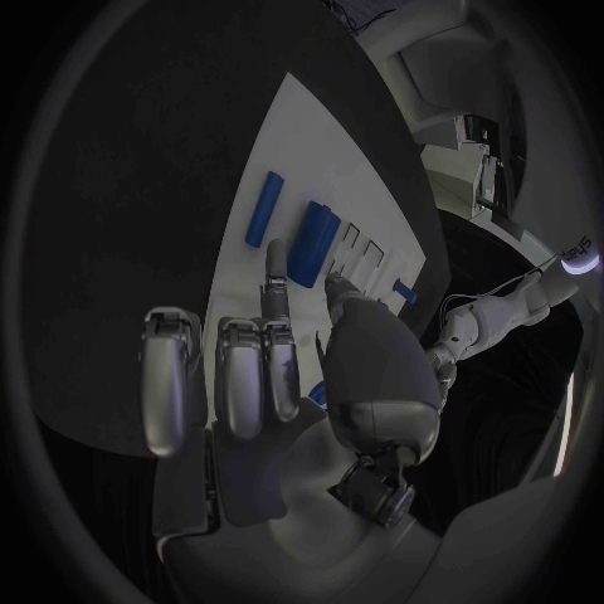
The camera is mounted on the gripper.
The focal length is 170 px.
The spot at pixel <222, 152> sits 10.7 centimetres from the camera.
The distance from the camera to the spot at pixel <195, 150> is 9.7 centimetres.
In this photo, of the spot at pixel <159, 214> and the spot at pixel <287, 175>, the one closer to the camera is the spot at pixel <159, 214>.
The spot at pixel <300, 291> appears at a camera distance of 19.7 centimetres.
